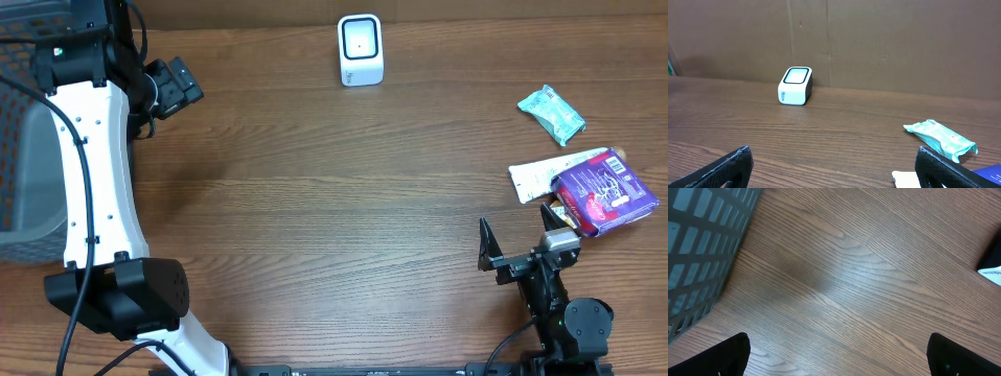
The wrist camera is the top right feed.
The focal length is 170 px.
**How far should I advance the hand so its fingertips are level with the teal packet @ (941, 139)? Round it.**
20 cm ahead.

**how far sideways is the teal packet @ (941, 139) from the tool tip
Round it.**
Best guess: 22 cm to the right.

